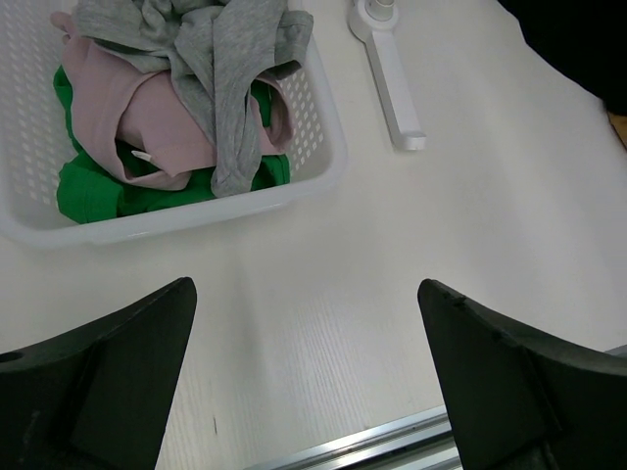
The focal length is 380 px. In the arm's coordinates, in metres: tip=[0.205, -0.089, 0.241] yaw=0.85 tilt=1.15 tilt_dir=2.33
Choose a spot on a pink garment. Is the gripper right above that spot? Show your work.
Pink garment: at (122, 103)
Spot straight below the gripper: (266, 322)
Gap right in the image: about -0.128 m
Gap up in the image: about 0.162 m
Image right, in the arm's axes = (cos(yaw), sin(yaw)) = (cos(0.85), sin(0.85)) = (0.660, 0.751)
Image up, in the arm's axes = (-sin(yaw), cos(yaw)) = (-0.751, 0.660)
Move = gap right * image right + gap up * image up = -0.128 * (0.660, 0.751) + 0.162 * (-0.751, 0.660) = (-0.206, 0.011) m
Goal = tip + move = (0.205, -0.089) + (-0.206, 0.011) = (-0.001, -0.078) m
Length of the move = sqrt((-0.206)^2 + 0.011^2) = 0.206 m
Lined up (within 0.02 m)? 0.206 >= 0.02, so no
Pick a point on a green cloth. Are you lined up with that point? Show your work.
Green cloth: at (90, 196)
Spot straight below the gripper: (266, 322)
Gap right in the image: about -0.147 m
Gap up in the image: about 0.090 m
Image right, in the arm's axes = (cos(yaw), sin(yaw)) = (cos(0.85), sin(0.85)) = (0.660, 0.751)
Image up, in the arm's axes = (-sin(yaw), cos(yaw)) = (-0.751, 0.660)
Move = gap right * image right + gap up * image up = -0.147 * (0.660, 0.751) + 0.090 * (-0.751, 0.660) = (-0.165, -0.051) m
Goal = tip + move = (0.205, -0.089) + (-0.165, -0.051) = (0.040, -0.140) m
Length of the move = sqrt((-0.165)^2 + (-0.051)^2) = 0.173 m
Lined up (within 0.02 m)? 0.173 >= 0.02, so no
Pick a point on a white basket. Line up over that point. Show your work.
White basket: at (35, 147)
Spot straight below the gripper: (266, 322)
Gap right in the image: about -0.198 m
Gap up in the image: about 0.133 m
Image right, in the arm's axes = (cos(yaw), sin(yaw)) = (cos(0.85), sin(0.85)) = (0.660, 0.751)
Image up, in the arm's axes = (-sin(yaw), cos(yaw)) = (-0.751, 0.660)
Move = gap right * image right + gap up * image up = -0.198 * (0.660, 0.751) + 0.133 * (-0.751, 0.660) = (-0.231, -0.061) m
Goal = tip + move = (0.205, -0.089) + (-0.231, -0.061) = (-0.026, -0.150) m
Length of the move = sqrt((-0.231)^2 + (-0.061)^2) = 0.239 m
Lined up before the move (within 0.02 m)? 0.239 >= 0.02, so no
